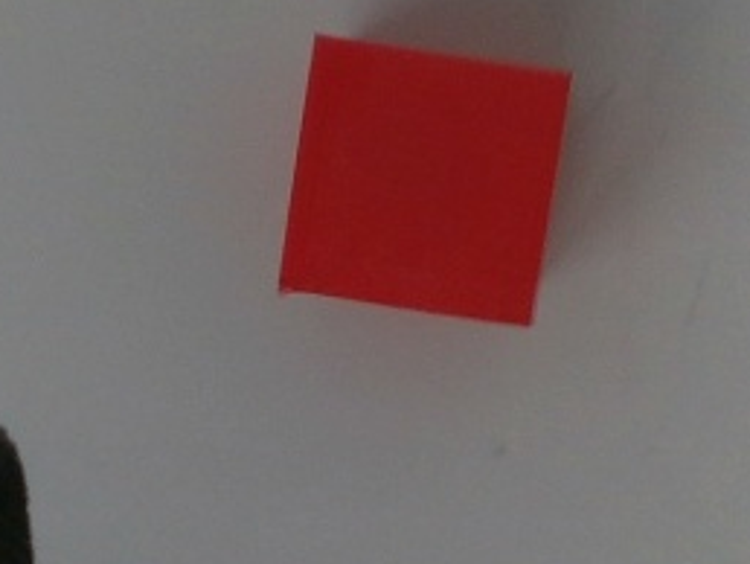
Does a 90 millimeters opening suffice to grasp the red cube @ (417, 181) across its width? Yes
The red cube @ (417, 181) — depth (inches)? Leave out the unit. 9.9
